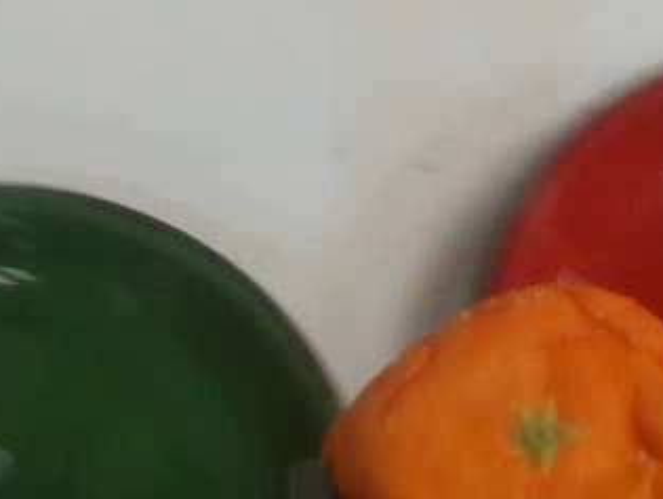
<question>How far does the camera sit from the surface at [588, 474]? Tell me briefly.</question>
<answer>Estimated at 15.6cm.</answer>
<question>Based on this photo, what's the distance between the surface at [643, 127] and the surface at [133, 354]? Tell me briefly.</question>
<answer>18.0cm or so.</answer>
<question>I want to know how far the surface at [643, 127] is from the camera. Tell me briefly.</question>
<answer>Depth: 41.8cm.</answer>
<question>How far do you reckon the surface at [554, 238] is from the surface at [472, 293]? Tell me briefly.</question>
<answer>About 3.1cm.</answer>
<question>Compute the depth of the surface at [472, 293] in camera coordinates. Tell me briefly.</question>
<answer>About 40.7cm from the camera.</answer>
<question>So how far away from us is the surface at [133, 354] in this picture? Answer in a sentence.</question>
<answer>The camera is 37.3cm from the surface at [133, 354].</answer>
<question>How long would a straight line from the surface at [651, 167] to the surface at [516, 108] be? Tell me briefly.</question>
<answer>5.0cm or so.</answer>
